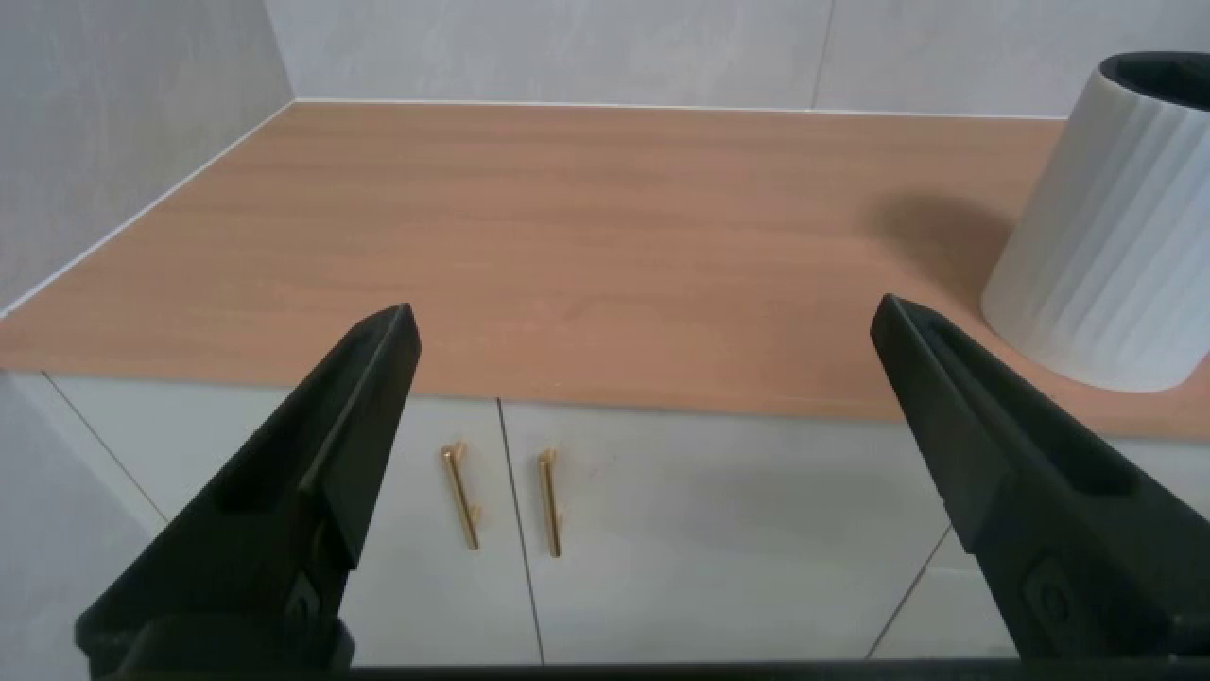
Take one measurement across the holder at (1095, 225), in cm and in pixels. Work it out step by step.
Actual size ≈ 22.1 cm
Edges: (1095, 69), (1095, 386)
Size in the image = 386 - 69 = 317 px
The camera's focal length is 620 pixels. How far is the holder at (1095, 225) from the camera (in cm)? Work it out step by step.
Distance = focal length * actual size / size in the image = 620 * 22.1 / 317 = 43.2 cm
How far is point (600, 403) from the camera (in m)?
0.455
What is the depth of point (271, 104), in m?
0.870
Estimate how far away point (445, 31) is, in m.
0.860
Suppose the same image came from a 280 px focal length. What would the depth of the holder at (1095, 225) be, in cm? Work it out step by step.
Distance = focal length * actual size / size in the image = 280 * 22.1 / 317 = 19.5 cm
